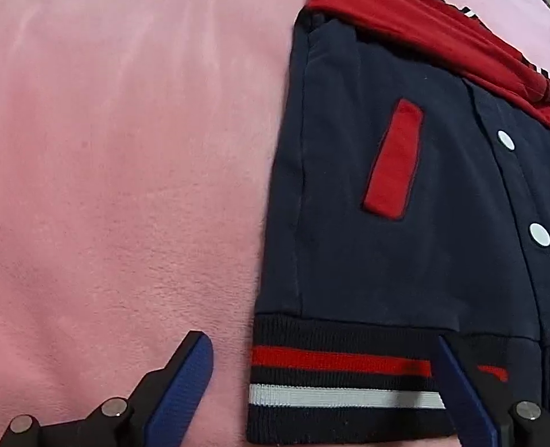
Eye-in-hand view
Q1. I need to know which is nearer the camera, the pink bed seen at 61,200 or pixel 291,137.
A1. the pink bed seen at 61,200

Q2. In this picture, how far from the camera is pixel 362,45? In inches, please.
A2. 8.1 inches

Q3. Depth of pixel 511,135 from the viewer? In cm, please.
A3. 21.1 centimeters

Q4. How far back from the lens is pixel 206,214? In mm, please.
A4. 133 millimeters

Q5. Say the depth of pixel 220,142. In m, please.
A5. 0.150 meters

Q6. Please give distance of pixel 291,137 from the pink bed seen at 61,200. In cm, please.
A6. 10.2 centimeters

